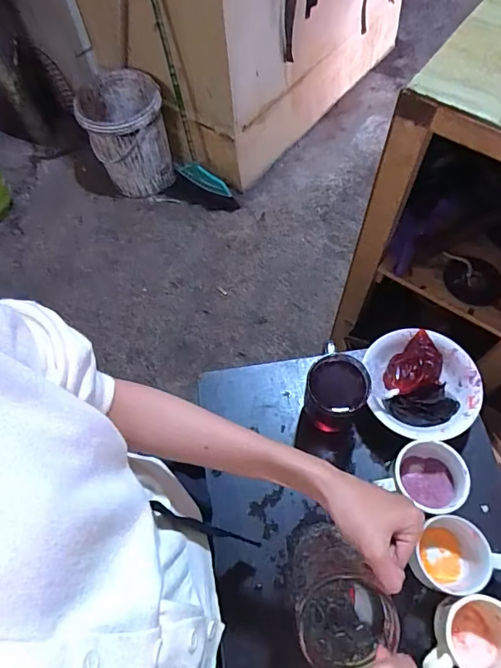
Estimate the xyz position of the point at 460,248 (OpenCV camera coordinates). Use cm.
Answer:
(35.8, -14.5, 77.2)

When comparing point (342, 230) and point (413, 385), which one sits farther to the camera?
point (342, 230)

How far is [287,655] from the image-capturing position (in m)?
0.539

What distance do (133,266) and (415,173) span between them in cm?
114.9

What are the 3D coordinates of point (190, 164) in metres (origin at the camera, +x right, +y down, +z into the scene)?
(-0.215, -0.613, 1.618)

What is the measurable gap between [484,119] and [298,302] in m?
0.995

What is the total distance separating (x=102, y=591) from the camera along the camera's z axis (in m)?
0.301

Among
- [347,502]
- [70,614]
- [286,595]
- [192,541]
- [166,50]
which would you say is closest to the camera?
[70,614]

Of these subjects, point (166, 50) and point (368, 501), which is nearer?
point (368, 501)

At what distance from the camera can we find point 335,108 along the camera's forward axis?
186.9 centimetres

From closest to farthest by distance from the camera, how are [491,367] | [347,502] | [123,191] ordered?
[347,502]
[491,367]
[123,191]

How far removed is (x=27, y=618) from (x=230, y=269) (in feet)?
4.479

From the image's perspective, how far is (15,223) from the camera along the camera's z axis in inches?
63.34

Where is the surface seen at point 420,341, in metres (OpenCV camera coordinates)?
(0.239, 0.010, 0.641)

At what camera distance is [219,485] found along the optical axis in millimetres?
628

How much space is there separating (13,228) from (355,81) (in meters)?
1.444

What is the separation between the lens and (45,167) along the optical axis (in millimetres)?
1731

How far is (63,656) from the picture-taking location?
25.5cm

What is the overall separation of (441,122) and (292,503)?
1.668ft

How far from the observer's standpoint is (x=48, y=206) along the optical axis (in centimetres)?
166.6

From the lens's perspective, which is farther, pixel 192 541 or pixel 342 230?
pixel 342 230

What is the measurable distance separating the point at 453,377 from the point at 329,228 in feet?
3.481

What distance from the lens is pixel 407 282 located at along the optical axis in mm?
766
